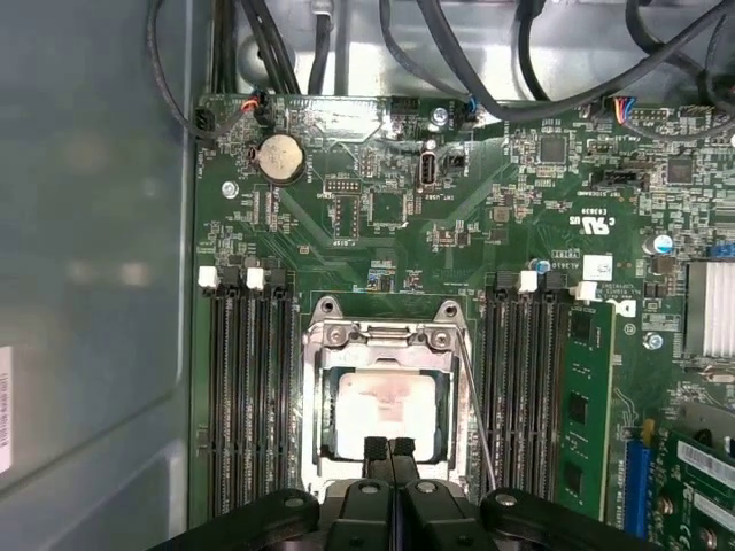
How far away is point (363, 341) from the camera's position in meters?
0.203

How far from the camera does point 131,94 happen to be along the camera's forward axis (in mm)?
156

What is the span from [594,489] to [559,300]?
0.252 ft

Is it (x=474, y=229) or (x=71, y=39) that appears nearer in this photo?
(x=71, y=39)

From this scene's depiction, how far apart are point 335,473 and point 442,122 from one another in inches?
6.46

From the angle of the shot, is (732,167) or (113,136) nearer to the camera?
(113,136)

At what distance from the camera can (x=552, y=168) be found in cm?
20.5

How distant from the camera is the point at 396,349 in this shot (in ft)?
0.659

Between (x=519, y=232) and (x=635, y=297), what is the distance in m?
0.061

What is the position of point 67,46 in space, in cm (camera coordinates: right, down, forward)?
(-8.0, -6.3, 12.1)

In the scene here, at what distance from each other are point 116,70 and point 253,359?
0.408 feet

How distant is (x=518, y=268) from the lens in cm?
20.6

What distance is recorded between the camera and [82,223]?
132mm

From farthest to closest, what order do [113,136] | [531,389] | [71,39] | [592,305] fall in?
[531,389] > [592,305] > [113,136] > [71,39]

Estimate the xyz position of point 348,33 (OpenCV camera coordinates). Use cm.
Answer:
(-0.8, -12.0, 22.0)

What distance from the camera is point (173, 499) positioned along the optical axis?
8.08 inches

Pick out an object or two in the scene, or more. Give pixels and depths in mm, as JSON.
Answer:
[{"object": "thin metal lever", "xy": [476, 403], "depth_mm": 205}, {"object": "green circuit board", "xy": [379, 207], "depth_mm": 207}, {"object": "cpu cover", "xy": [324, 396], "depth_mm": 206}]

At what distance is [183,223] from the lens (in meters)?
0.202
